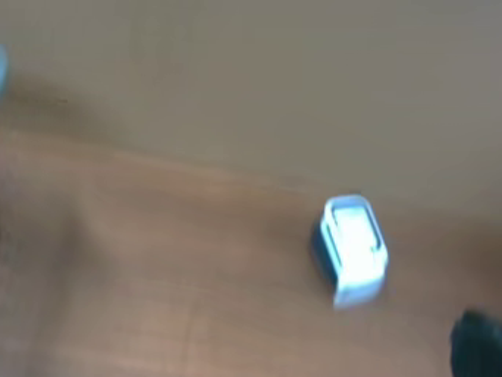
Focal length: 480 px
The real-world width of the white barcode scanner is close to 106 millimetres.
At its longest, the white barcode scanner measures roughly 167 millimetres.
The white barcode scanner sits 714 millimetres from the camera.
